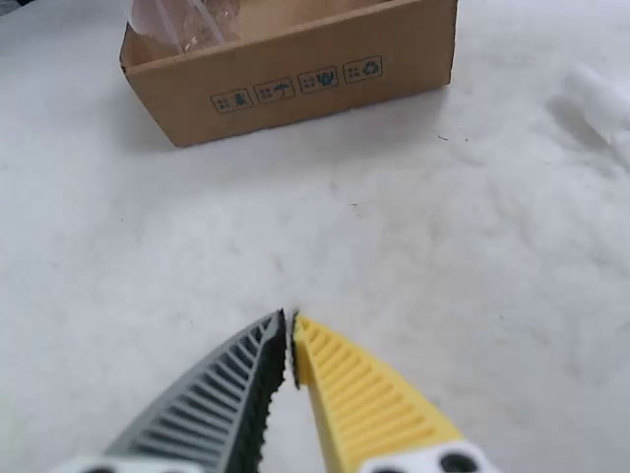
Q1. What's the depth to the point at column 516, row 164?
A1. I'd estimate 8.6in.

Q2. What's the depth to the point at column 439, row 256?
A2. I'd estimate 8.0in.

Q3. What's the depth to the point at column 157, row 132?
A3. I'd estimate 11.7in.

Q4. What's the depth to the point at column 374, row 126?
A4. I'd estimate 10.1in.

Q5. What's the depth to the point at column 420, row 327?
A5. I'd estimate 7.4in.

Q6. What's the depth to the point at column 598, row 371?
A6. I'd estimate 6.5in.

